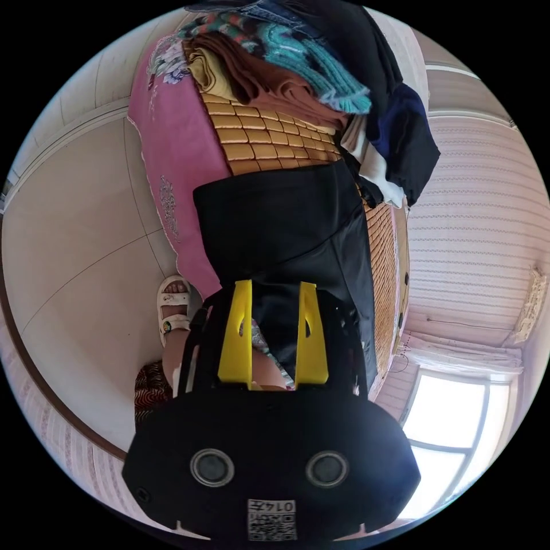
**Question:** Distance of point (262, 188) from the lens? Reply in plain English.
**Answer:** In camera coordinates, point (262, 188) has a depth of 190 millimetres.

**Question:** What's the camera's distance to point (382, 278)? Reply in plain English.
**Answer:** Relative to the camera, point (382, 278) sits at a depth of 651 millimetres.

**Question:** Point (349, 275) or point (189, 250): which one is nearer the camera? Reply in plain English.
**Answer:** Depth-wise, of point (349, 275) and point (189, 250), the nearer is point (189, 250).

